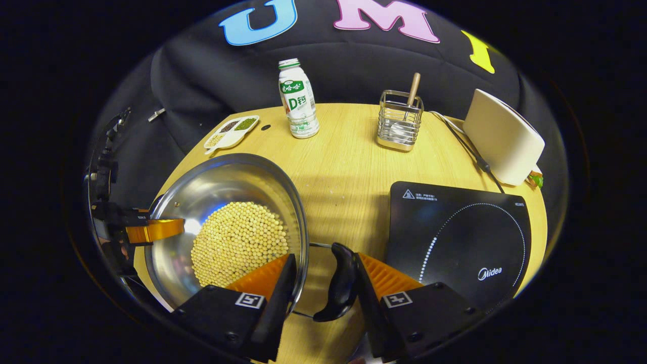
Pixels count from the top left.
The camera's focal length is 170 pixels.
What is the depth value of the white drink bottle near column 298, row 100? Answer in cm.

27.6 cm

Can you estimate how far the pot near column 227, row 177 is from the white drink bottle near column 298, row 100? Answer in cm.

20.7 cm

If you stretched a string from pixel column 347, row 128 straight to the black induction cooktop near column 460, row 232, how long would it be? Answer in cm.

33.7 cm

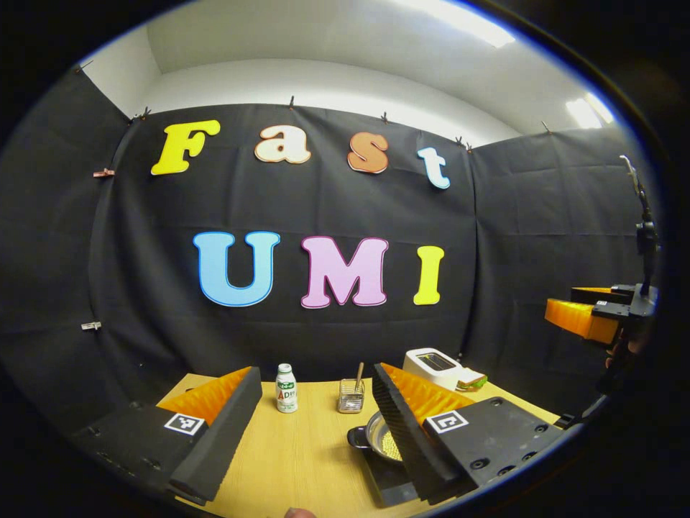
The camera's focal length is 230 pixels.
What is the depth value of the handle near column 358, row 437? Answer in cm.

38.0 cm

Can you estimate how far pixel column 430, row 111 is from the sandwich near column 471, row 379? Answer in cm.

172.6 cm

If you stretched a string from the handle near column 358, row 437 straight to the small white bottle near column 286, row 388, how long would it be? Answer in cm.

26.2 cm

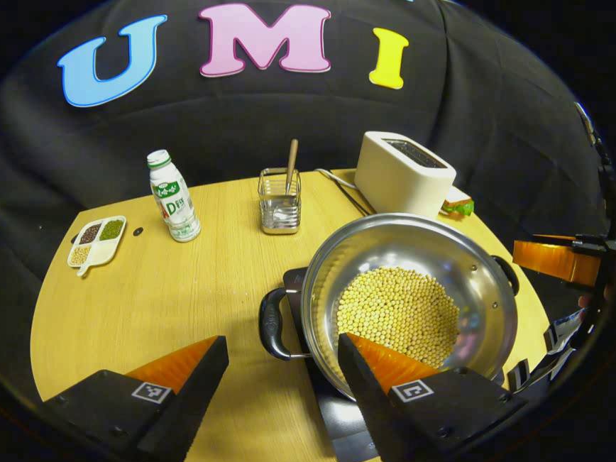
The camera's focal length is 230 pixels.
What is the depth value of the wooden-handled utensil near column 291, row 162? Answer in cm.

42.4 cm

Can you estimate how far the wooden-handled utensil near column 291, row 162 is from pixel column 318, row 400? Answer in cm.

43.2 cm

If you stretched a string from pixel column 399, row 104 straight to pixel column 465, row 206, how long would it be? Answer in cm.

45.2 cm

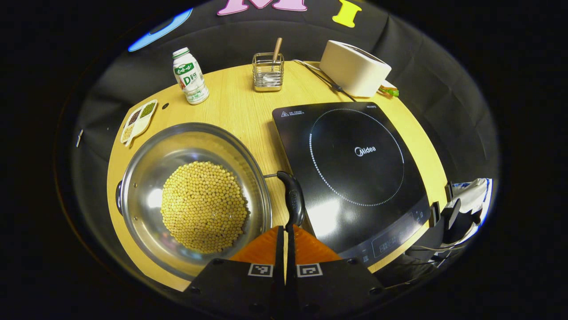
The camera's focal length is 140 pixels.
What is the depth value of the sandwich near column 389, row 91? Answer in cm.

33.6 cm

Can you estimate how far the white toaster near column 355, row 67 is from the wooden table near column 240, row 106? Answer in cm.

31.8 cm

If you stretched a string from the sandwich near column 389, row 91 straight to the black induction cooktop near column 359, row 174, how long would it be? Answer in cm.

43.3 cm

